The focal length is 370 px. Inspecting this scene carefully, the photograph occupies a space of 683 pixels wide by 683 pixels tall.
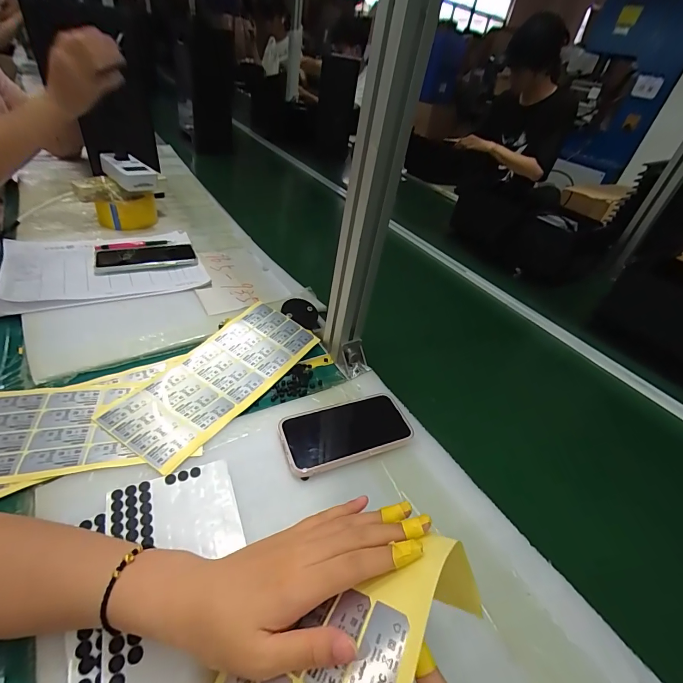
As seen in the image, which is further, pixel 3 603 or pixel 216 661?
pixel 3 603

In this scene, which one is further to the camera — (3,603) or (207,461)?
(207,461)

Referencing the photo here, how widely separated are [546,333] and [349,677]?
65.6cm

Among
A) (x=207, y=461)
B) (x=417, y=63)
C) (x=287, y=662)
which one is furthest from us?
(x=207, y=461)

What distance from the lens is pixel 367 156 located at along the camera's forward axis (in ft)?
1.240

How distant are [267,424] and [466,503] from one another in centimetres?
23.1

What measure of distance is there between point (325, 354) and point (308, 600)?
35.1 cm

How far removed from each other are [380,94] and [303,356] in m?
0.326

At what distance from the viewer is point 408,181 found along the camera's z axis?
1.511 metres

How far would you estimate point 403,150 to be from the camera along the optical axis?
15.13 inches

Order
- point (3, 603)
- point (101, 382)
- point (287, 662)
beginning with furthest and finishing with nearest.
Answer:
point (101, 382)
point (3, 603)
point (287, 662)

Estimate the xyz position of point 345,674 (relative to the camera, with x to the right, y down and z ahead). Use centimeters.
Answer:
(0.2, 18.7, 20.6)

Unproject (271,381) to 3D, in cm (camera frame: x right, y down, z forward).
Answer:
(-9.4, 5.4, 48.7)

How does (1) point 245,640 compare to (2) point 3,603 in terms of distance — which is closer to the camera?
(1) point 245,640

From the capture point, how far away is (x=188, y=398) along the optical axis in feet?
1.461

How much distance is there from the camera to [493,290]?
795 millimetres

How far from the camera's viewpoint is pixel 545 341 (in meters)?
0.696

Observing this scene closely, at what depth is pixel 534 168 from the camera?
4.834ft

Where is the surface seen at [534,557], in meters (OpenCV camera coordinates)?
(0.185, 0.207, 0.350)

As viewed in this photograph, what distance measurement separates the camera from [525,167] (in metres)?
1.488

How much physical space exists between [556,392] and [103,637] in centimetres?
72.0

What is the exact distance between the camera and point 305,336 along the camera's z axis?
0.553 metres

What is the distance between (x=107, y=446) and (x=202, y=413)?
97 millimetres
